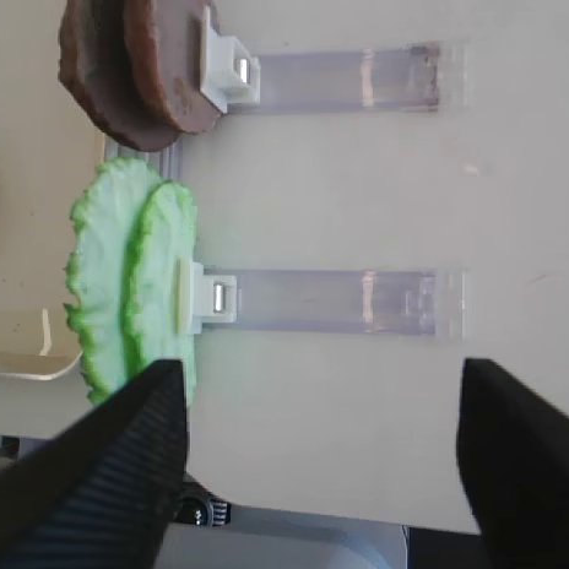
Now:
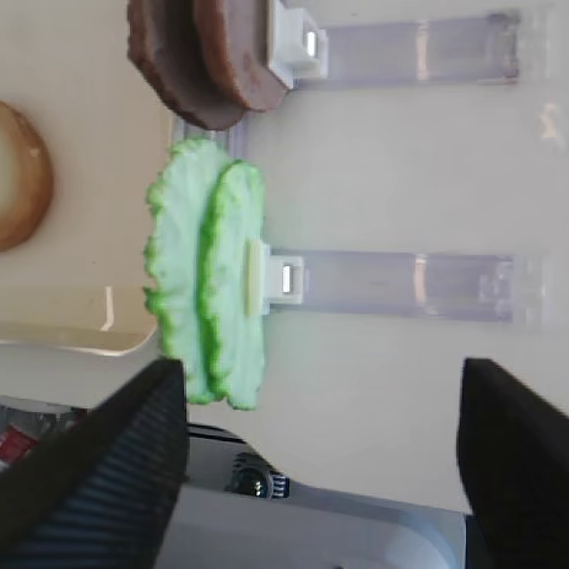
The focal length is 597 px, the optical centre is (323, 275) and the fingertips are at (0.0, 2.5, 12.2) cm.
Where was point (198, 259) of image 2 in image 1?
[124, 276]
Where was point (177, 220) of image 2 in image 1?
[101, 237]
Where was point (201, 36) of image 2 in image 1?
[133, 60]
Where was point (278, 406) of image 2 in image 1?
[213, 426]
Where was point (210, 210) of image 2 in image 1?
[137, 228]
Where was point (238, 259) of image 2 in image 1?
[167, 277]
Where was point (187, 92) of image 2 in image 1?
[118, 114]
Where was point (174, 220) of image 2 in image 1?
[99, 237]
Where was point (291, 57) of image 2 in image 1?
[224, 82]
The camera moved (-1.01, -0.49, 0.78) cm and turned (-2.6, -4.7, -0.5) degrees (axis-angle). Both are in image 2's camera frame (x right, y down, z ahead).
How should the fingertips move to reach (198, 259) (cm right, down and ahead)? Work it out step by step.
Same point in image 1: (124, 276)
Lens distortion: small
Without the rotation = (124, 276) rotated by (2.6, 4.7, 0.5) degrees = (177, 248)
Parallax in x = 177 − 198 = -21 px
Pixels from centre = 177 − 323 = -146 px
Depth = (focal length × move right − pixels from centre × move ahead) ÷ parallax = (597 × (-1.01) − (-146) × 0.78) ÷ (-21) = (-602.97 − (-113.88)) ÷ (-21) = -489.09 ÷ (-21) = 23.3 cm
Right of the camera = (x − centre x) × depth ÷ focal length = (198 − 323) × 23.3 ÷ 597 = -4.9 cm
Down from the camera = (y − centre y) × depth ÷ focal length = (259 − 275) × 23.3 ÷ 597 = -0.6 cm
Offset = (right, down, depth) − fingertips = (-4.9, -0.6, 23.3) − (0.0, 2.5, 12.2) = (-4.9, -3.1, 11.1) cm
Would the fingertips close on that exact spot? no
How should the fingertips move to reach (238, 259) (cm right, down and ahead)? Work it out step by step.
Same point in image 1: (167, 277)
Lens distortion: small
Without the rotation = (167, 277) rotated by (2.6, 4.7, 0.5) degrees = (218, 249)
Parallax in x = 218 − 238 = -20 px
Pixels from centre = 218 − 323 = -105 px
Depth = (focal length × move right − pixels from centre × move ahead) ÷ parallax = (597 × (-1.01) − (-105) × 0.78) ÷ (-20) = (-602.97 − (-81.9)) ÷ (-20) = -521.07 ÷ (-20) = 26.1 cm
Right of the camera = (x − centre x) × depth ÷ focal length = (238 − 323) × 26.1 ÷ 597 = -3.7 cm
Down from the camera = (y − centre y) × depth ÷ focal length = (259 − 275) × 26.1 ÷ 597 = -0.7 cm
Offset = (right, down, depth) − fingertips = (-3.7, -0.7, 26.1) − (0.0, 2.5, 12.2) = (-3.7, -3.2, 13.9) cm
Would the fingertips close on that exact spot? no
